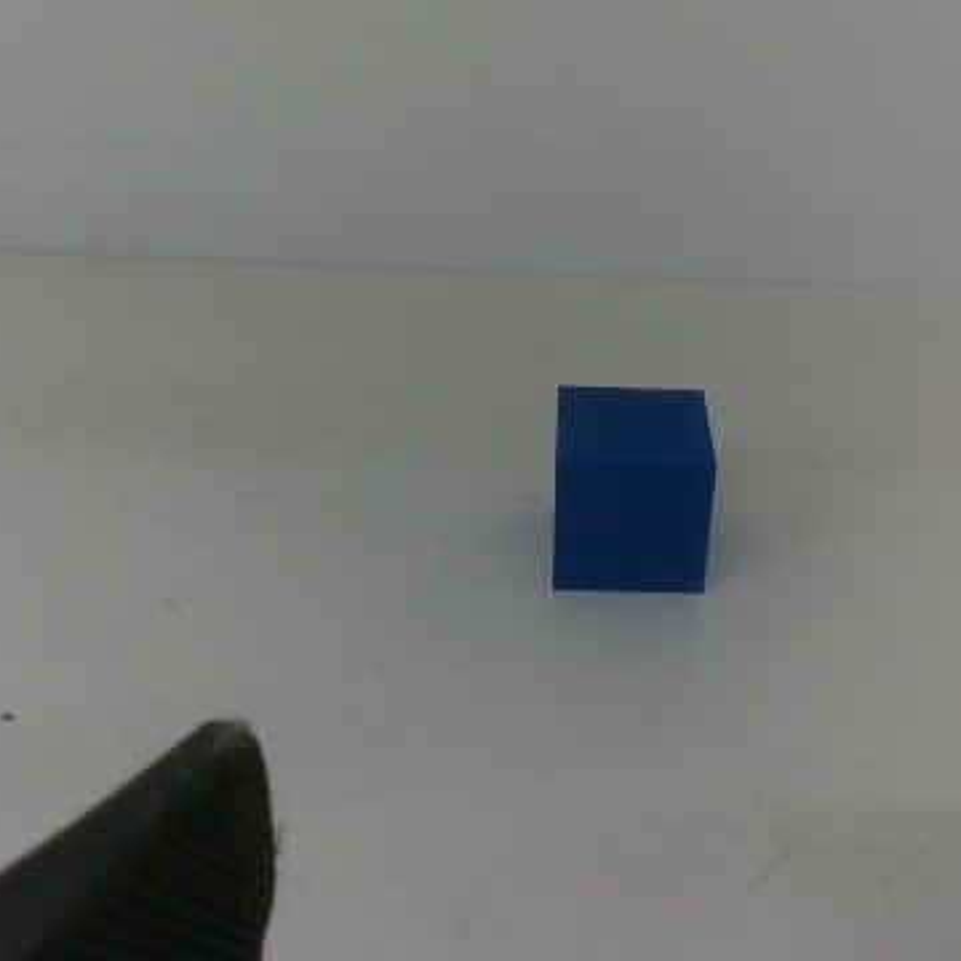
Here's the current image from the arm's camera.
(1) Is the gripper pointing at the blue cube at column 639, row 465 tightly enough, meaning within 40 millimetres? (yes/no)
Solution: no
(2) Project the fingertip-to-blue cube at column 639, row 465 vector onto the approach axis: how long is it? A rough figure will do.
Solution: ~254 millimetres
